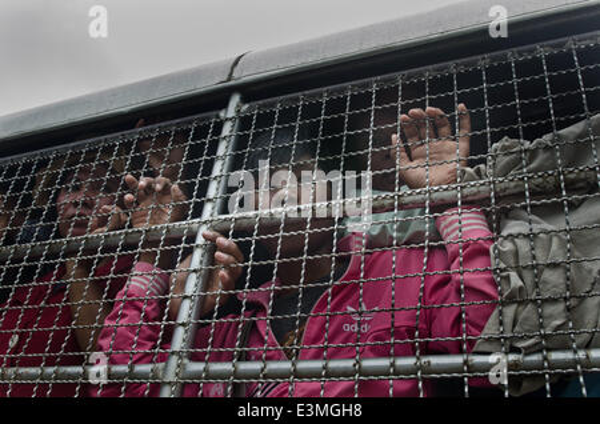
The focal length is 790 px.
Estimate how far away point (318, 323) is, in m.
1.452
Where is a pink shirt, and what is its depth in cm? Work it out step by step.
Position in the image: (336, 315)
Endpoints: (112, 359), (492, 287)
Size in pixels = sqrt((492 - 112)^2 + (359 - 287)^2) = 387 px
Physical size: about 69.4 cm
Depth = focal length * physical size / size in pixels = 790 * 69.4 / 387 = 141.7 cm
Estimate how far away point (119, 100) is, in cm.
180.7
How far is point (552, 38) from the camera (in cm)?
144.9
